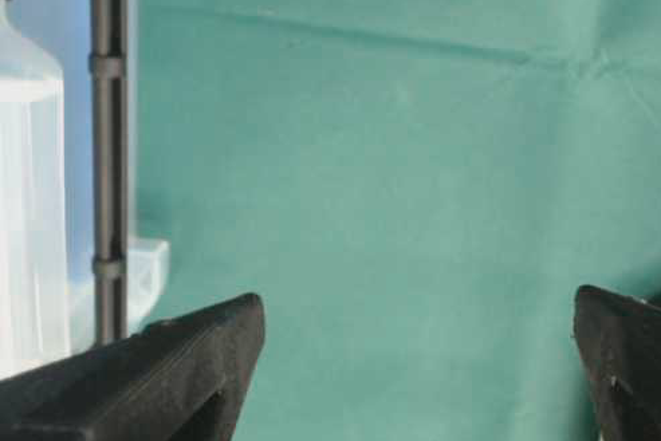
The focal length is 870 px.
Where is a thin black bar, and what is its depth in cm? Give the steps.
Position in the image: (109, 154)
Edge pixels: (93, 148), (128, 148)
Size in the image = 128 − 93 = 35 px
Actual size ≈ 1.0 cm
Distance = focal length × actual size ÷ size in the image = 870 × 1.0 ÷ 35 = 24.9 cm
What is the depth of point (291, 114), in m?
0.344
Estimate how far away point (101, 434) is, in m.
0.096
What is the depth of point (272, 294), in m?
0.374
